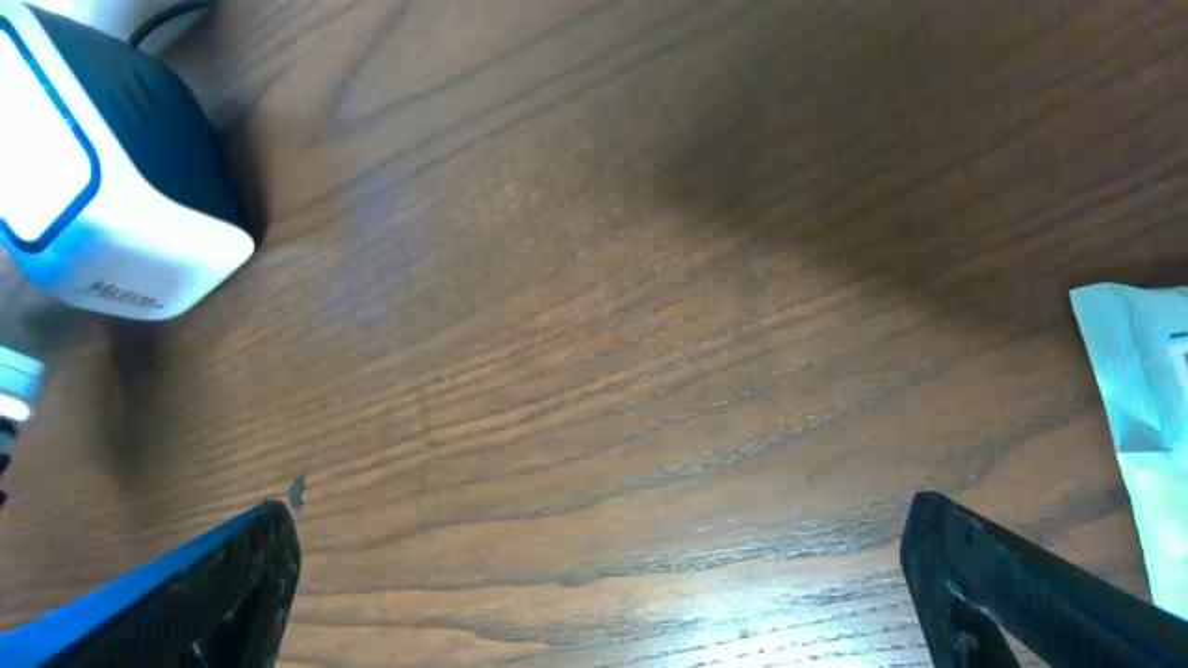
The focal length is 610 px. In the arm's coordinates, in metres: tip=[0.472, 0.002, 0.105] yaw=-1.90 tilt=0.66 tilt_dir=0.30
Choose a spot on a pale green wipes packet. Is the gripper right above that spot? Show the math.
Pale green wipes packet: pixel (1133, 318)
Spot straight below the gripper: (735, 467)
Gap right in the image ~ 0.102 m
Gap up in the image ~ 0.043 m
Image right, in the arm's axes = (cos(yaw), sin(yaw)) = (cos(-1.90), sin(-1.90)) = (-0.323, -0.946)
Image up, in the arm's axes = (-sin(yaw), cos(yaw)) = (0.946, -0.323)
Move = gap right * image right + gap up * image up = 0.102 * (-0.323, -0.946) + 0.043 * (0.946, -0.323) = (0.008, -0.110) m
New position = tip + move = (0.472, 0.002) + (0.008, -0.110) = (0.480, -0.108) m
Length of the move = sqrt(0.008**2 + (-0.110)**2) = 0.110 m
Lined up (within 0.02 m)? 0.110 >= 0.02, so no
